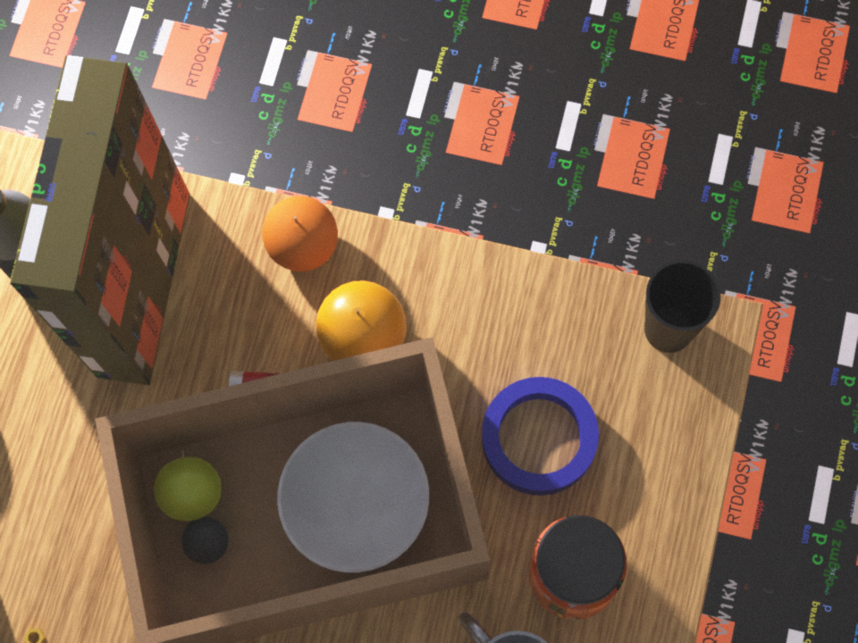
Q1. distance from camera to the bowl at x=353, y=496, in metres?
A1. It's about 1.40 m away.

Q2. Now determine: the spot at x=189, y=160 or the jar at x=577, y=567, which is farther from the camera?
A2. It's the spot at x=189, y=160.

Q3. What's the depth to the box at x=103, y=222, in metres?
A3. I'd say 1.22 m.

Q4. between the spot at x=144, y=592 and the spot at x=802, y=229 which is further from camera
A4. Probably the spot at x=802, y=229.

